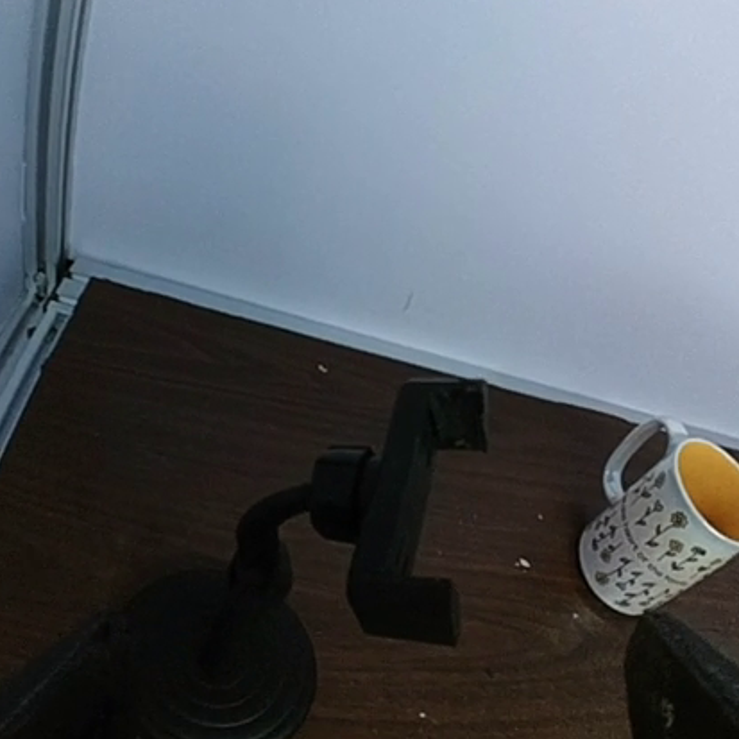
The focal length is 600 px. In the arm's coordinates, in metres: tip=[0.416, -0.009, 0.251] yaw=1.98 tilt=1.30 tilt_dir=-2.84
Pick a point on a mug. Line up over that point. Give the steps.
Mug: pixel (668, 530)
Where the gripper would land: below the image
Gap right in the image ≈ 0.246 m
Gap up in the image ≈ 0.147 m
Image right, in the arm's axes = (cos(yaw), sin(yaw)) = (cos(1.98), sin(1.98)) = (-0.398, 0.917)
Image up, in the arm's axes = (-sin(yaw), cos(yaw)) = (-0.917, -0.398)
Move = gap right × image right + gap up × image up = 0.246 × (-0.398, 0.917) + 0.147 × (-0.917, -0.398) = (-0.233, 0.167) m
Target = tip + move = (0.416, -0.009) + (-0.233, 0.167) = (0.183, 0.158) m
Length of the move = √((-0.233)² + 0.167²) = 0.287 m
Lined up to begin with (within 0.02 m)? 0.287 ≥ 0.02, so no
